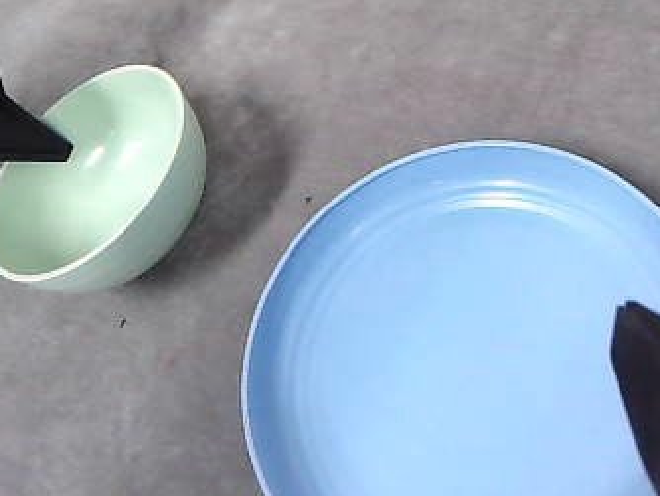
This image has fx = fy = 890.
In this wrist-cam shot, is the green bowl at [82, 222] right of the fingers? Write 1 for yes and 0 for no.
0
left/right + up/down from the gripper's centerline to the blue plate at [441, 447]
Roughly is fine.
Correction is 0.06 m to the right and 0.19 m down.
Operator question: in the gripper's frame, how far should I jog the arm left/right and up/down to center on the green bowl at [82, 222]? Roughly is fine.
The in-plane displacement from the gripper axis to the green bowl at [82, 222] amounts to 0.12 m to the left and 0.17 m down.
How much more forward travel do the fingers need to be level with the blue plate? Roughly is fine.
About 0.19 m along the axis.
